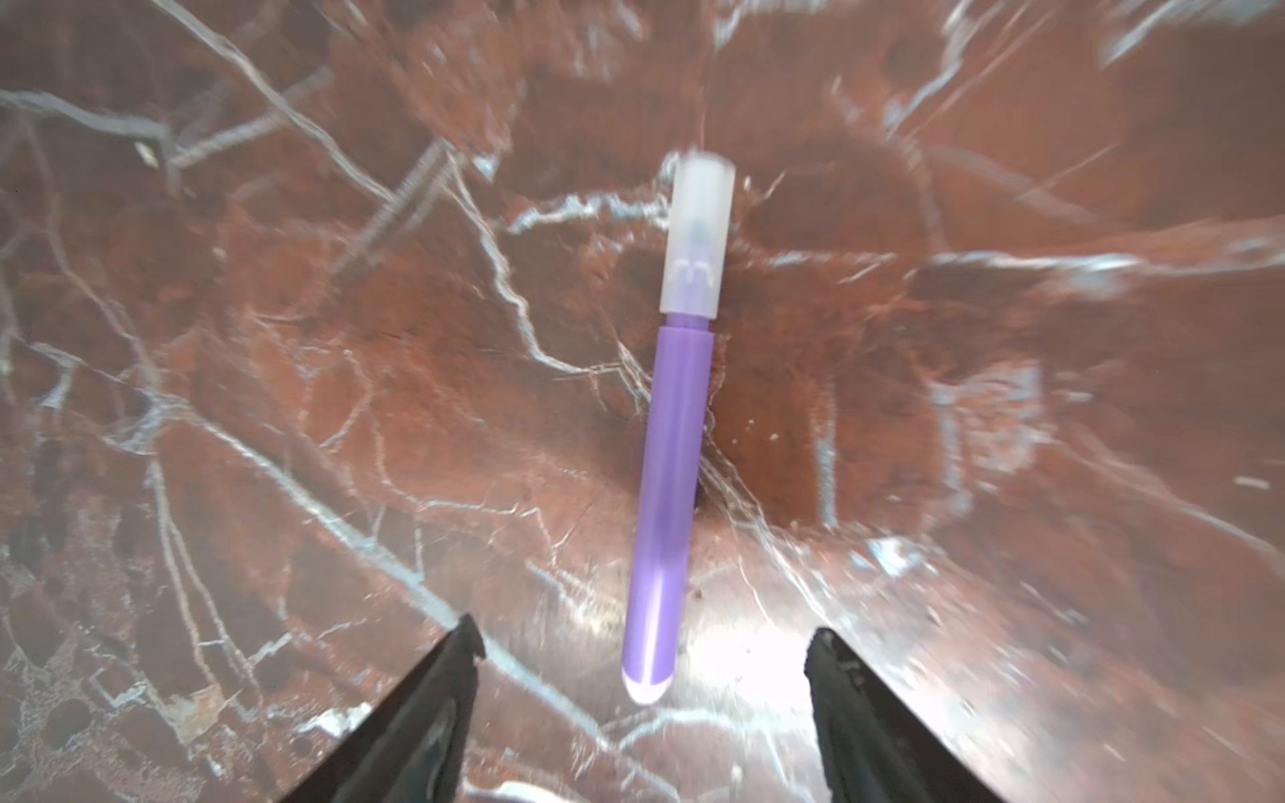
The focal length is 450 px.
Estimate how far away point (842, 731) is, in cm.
8.0
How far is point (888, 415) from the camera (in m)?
0.118
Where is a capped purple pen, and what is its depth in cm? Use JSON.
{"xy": [667, 451], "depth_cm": 11.9}
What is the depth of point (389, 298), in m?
0.147
